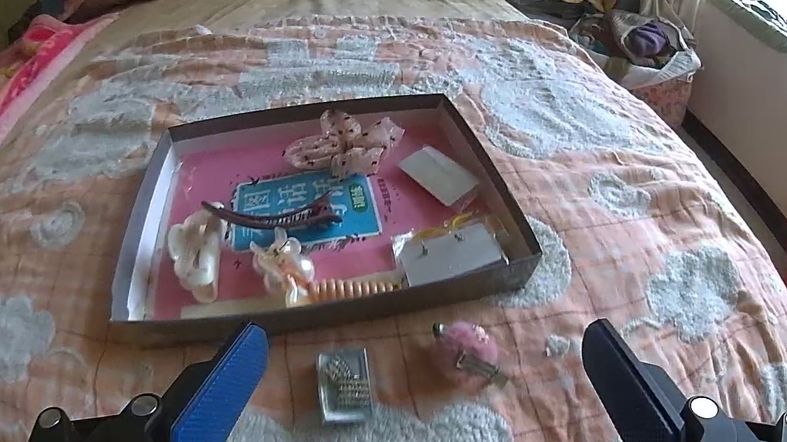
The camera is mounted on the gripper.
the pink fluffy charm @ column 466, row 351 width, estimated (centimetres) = 3.9
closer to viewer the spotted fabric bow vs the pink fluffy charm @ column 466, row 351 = pink fluffy charm
